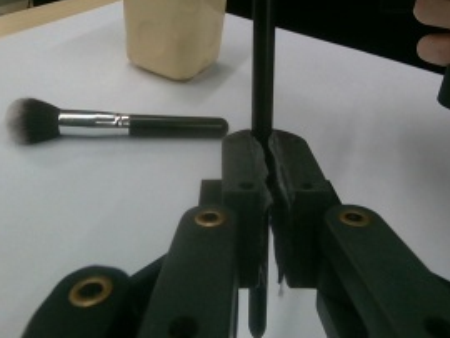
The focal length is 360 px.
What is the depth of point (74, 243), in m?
0.204
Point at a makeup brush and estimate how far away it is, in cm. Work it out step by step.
Pixel: (39, 122)
Edge pixels: (7, 121), (225, 121)
Size in the image = 225 - 7 = 218 px
Physical size ≈ 15.9 cm
Distance from the camera = focal length × physical size / size in the image = 360 × 15.9 / 218 = 26.3 cm
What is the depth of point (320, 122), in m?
0.340
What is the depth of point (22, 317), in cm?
16.9
